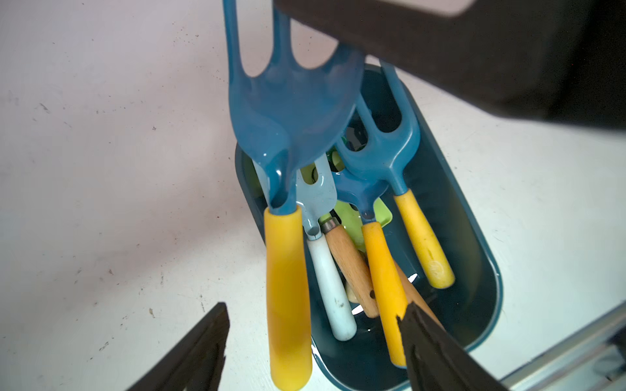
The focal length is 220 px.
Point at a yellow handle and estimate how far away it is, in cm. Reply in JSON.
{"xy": [292, 340], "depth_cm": 11.0}
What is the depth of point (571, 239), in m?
0.240
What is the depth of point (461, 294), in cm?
20.8
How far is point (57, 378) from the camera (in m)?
0.233
